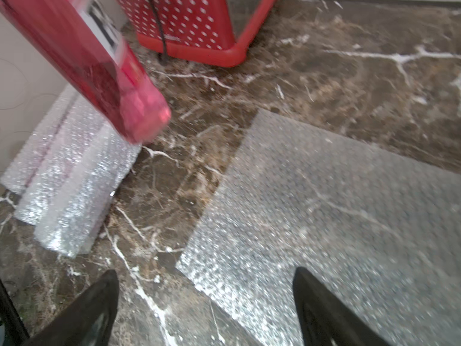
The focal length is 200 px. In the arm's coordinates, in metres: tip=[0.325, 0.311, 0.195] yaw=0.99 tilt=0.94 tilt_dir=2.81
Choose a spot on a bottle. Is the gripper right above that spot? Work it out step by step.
Bottle: at (59, 16)
Where the gripper would land: (252, 270)
Error right in the image ~ -0.074 m
Error up in the image ~ 0.132 m
Image right, in the arm's axes = (cos(yaw), sin(yaw)) = (cos(0.99), sin(0.99)) = (0.549, 0.836)
Image up, in the arm's axes = (-sin(yaw), cos(yaw)) = (-0.836, 0.549)
Move = error right * image right + error up * image up = -0.074 * (0.549, 0.836) + 0.132 * (-0.836, 0.549) = (-0.151, 0.011) m
Target = tip + move = (0.325, 0.311) + (-0.151, 0.011) = (0.174, 0.322) m
Length of the move = sqrt((-0.151)**2 + 0.011**2) = 0.151 m
Lined up (within 0.02 m)? 0.151 >= 0.02, so no
